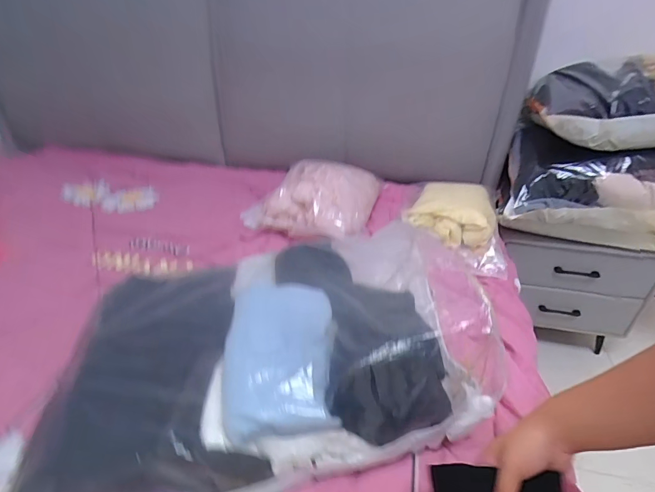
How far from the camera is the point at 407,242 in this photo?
37.74 inches

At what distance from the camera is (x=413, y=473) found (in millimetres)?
524

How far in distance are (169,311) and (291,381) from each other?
0.803 ft

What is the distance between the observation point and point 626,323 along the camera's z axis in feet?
3.78

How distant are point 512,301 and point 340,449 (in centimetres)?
52.1

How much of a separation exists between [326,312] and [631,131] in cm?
82.2

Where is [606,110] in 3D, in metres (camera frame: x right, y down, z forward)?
(0.637, -0.309, 0.868)

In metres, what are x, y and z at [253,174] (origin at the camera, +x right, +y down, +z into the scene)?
(-0.235, -0.228, 1.213)

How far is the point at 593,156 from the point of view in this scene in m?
0.93

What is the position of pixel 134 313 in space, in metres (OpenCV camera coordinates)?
(-0.311, 0.109, 0.614)

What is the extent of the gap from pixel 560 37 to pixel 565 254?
57.4 centimetres

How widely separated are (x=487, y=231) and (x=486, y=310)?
453mm

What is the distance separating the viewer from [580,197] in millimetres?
935

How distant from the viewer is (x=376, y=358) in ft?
1.59

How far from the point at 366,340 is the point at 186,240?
0.64 metres

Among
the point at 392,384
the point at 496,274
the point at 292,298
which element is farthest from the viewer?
the point at 496,274

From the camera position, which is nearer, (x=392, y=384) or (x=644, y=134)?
(x=392, y=384)

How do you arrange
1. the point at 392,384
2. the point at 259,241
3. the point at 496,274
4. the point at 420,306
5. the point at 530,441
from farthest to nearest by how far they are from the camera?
the point at 259,241
the point at 496,274
the point at 420,306
the point at 392,384
the point at 530,441

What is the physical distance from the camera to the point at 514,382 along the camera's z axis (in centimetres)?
66.4

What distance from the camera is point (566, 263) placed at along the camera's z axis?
1.10 metres

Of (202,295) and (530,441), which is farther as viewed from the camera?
(202,295)

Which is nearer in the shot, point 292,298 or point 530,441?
point 530,441

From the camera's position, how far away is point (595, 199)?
93.3 cm
